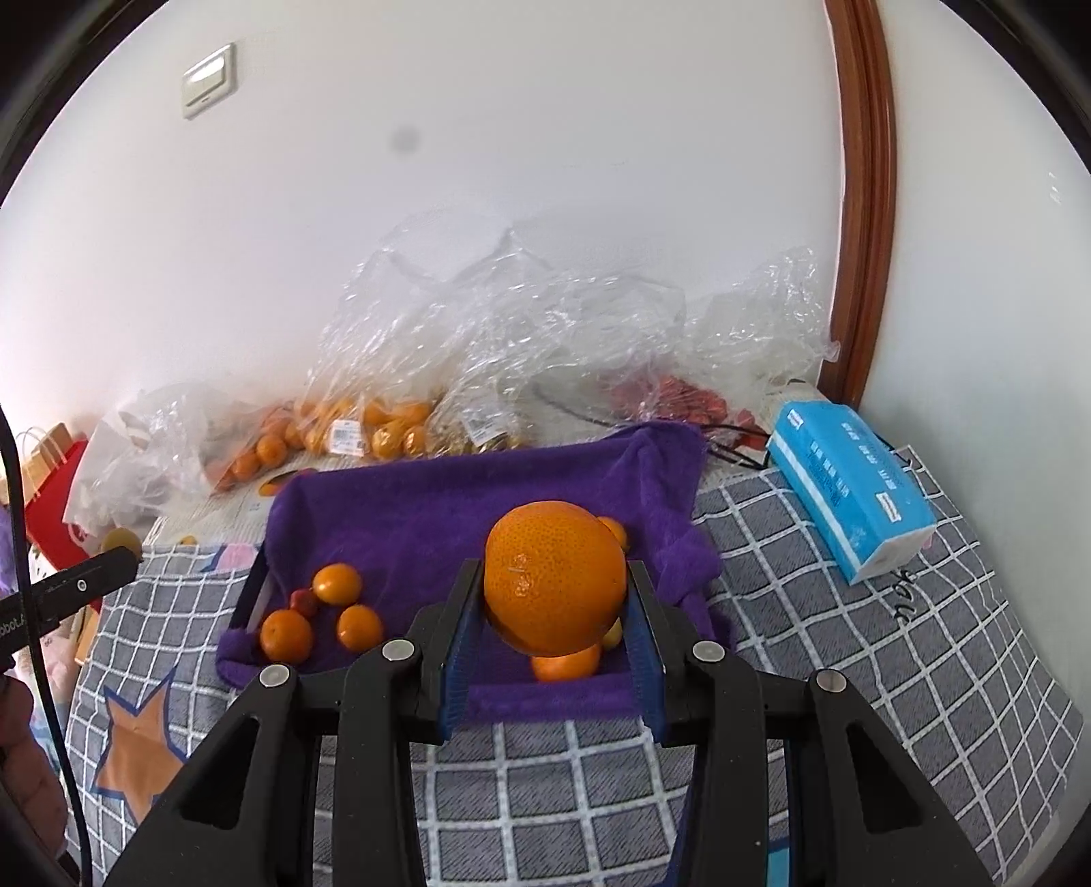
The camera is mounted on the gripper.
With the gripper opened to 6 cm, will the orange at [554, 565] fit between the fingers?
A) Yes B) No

A

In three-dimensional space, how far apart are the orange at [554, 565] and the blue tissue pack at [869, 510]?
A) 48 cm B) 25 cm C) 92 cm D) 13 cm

B

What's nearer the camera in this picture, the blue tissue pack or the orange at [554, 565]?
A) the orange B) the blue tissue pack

A

